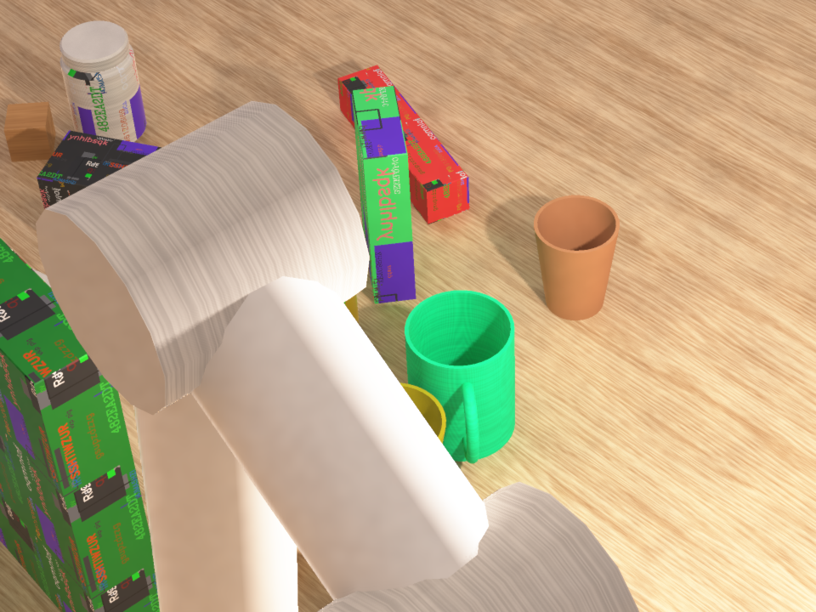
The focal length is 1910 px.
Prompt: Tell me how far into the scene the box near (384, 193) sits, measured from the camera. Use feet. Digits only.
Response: 5.1

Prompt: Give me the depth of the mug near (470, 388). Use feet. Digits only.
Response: 4.7

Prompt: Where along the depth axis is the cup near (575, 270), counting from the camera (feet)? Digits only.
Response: 5.1

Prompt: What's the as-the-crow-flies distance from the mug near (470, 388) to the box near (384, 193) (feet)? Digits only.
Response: 0.7

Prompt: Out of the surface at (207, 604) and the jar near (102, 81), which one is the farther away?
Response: jar near (102, 81)

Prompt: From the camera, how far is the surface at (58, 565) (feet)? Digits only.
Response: 4.4

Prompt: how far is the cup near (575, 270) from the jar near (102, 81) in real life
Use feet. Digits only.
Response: 1.6

